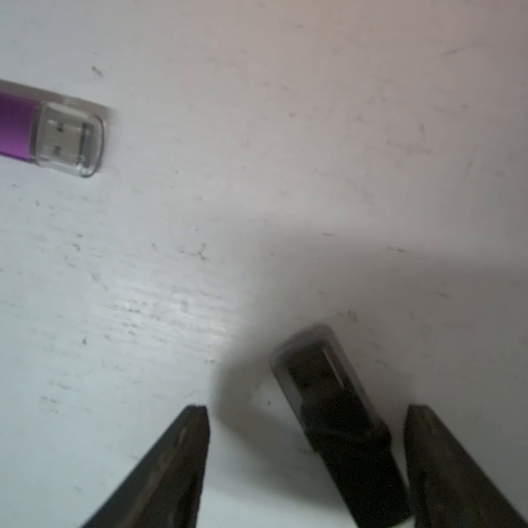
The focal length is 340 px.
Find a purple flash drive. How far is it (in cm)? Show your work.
Pixel: (47, 134)
Endpoints: (6, 156), (21, 97)
Apparent size = √((21 − 6)² + (156 − 97)²) = 61 px
Physical size ≈ 1.5 cm
Distance = focal length × physical size ÷ apparent size = 340 × 1.5 ÷ 61 = 8.4 cm
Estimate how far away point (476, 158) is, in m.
0.086
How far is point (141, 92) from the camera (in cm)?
9.3
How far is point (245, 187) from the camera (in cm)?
9.3
